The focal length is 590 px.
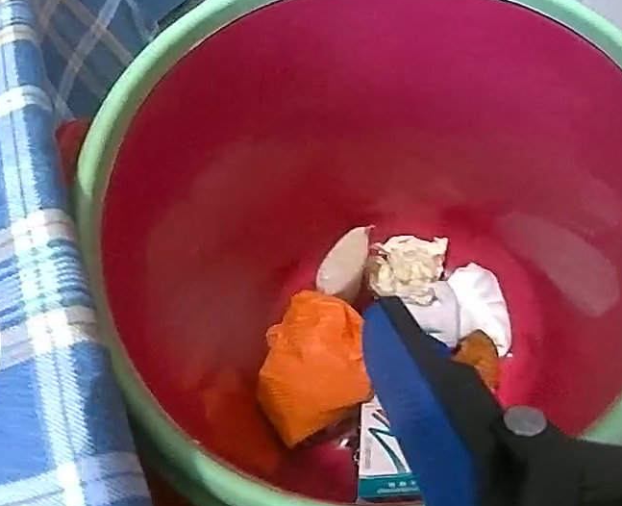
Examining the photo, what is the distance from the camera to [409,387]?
0.098m

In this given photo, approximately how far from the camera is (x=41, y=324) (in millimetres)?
162

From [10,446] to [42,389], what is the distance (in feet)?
0.066

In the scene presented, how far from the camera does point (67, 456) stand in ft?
0.470

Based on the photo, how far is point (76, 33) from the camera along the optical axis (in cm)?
41.0

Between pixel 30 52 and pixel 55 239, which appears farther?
pixel 30 52

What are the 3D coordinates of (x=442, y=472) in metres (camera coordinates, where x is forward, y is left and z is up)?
(0.083, -0.021, -0.033)

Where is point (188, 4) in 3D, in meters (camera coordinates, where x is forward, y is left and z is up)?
(1.015, 0.220, 0.463)

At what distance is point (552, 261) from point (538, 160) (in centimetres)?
7.2

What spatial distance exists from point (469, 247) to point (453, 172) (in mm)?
78

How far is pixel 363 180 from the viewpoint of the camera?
0.375 m

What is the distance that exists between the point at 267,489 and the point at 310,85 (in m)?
0.208

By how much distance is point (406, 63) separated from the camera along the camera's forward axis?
296 millimetres

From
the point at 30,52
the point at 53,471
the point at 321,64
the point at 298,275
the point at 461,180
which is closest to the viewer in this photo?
the point at 53,471

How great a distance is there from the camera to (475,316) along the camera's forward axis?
40.6 cm

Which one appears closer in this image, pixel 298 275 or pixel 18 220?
pixel 18 220

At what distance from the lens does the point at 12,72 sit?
218mm
